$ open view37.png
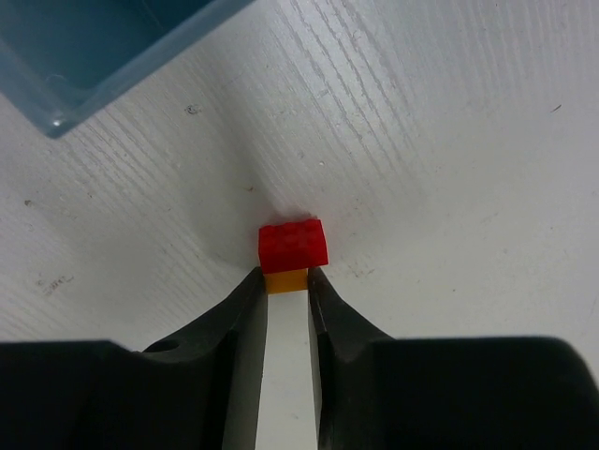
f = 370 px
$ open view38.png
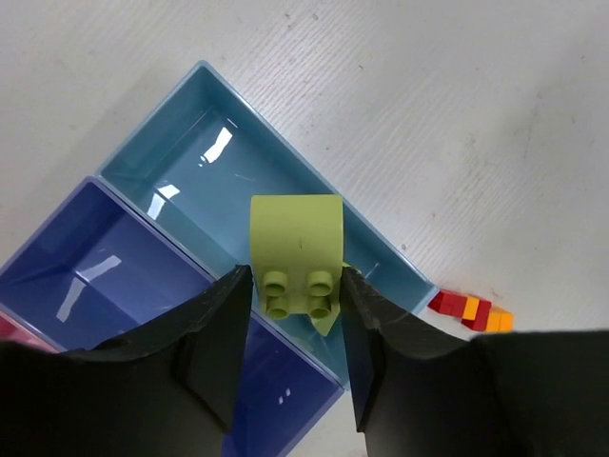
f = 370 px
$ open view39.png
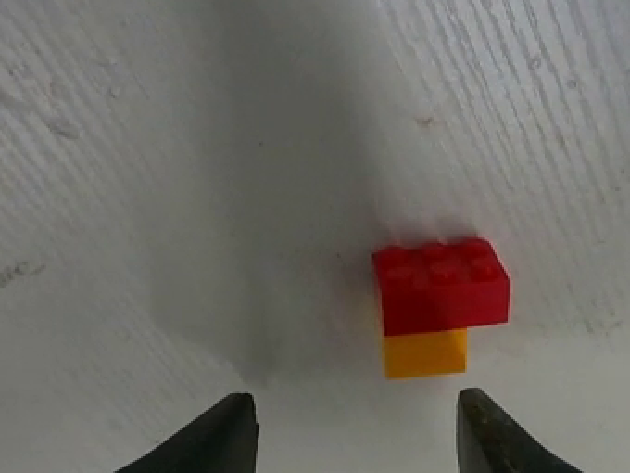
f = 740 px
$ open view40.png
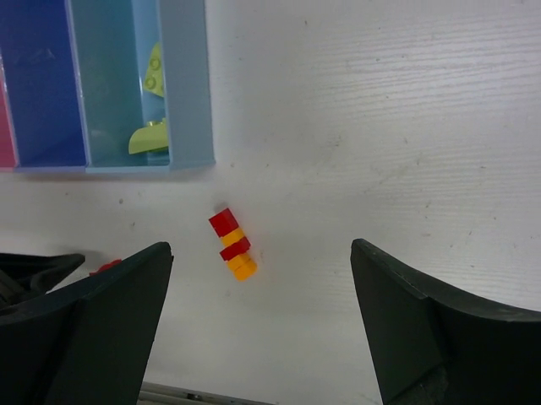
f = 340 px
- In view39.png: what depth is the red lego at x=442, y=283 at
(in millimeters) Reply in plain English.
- 132 mm.
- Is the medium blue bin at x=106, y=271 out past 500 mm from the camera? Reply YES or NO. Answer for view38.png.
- NO
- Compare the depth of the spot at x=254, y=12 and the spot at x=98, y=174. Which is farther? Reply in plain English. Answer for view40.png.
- The spot at x=98, y=174.
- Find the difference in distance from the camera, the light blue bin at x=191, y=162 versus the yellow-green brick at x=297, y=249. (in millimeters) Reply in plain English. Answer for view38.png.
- by 113 mm
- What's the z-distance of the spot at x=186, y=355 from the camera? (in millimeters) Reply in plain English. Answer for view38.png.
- 78 mm.
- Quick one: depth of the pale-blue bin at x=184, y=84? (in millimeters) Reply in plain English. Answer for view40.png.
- Around 249 mm.
